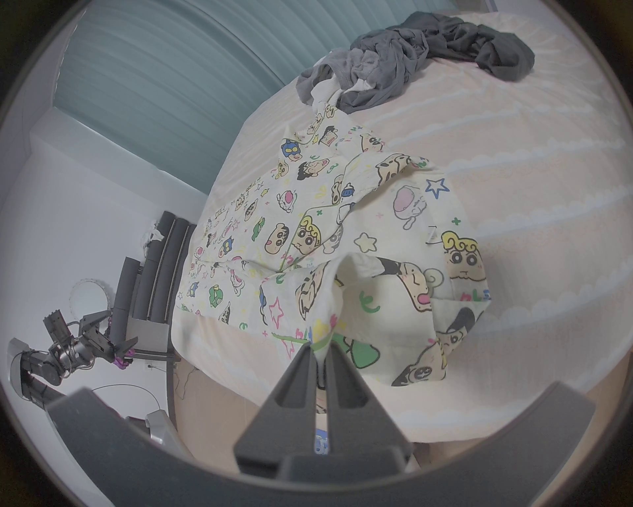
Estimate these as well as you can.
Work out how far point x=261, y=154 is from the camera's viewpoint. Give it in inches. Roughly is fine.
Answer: 18 in
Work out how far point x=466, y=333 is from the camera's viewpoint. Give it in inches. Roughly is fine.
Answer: 4 in
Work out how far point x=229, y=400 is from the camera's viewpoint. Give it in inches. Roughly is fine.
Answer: 30 in
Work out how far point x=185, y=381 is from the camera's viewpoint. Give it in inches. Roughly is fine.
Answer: 44 in
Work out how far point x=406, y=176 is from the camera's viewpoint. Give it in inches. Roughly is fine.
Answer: 7 in
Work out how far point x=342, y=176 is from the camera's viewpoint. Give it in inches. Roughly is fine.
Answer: 9 in
